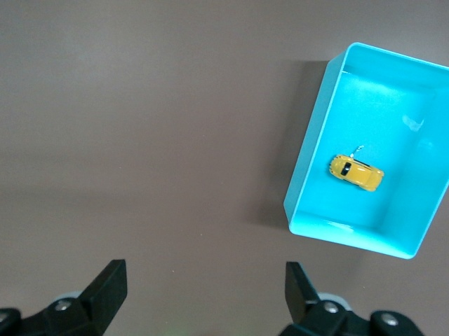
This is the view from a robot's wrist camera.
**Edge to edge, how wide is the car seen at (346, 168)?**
I'd put it at 43 millimeters.

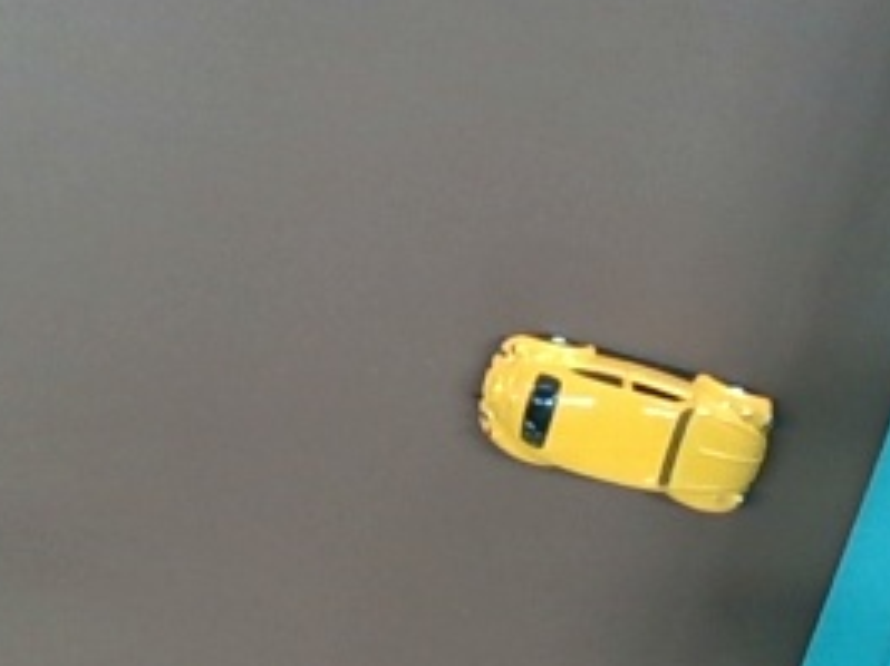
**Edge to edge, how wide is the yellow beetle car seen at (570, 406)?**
I'd put it at 45 millimeters.

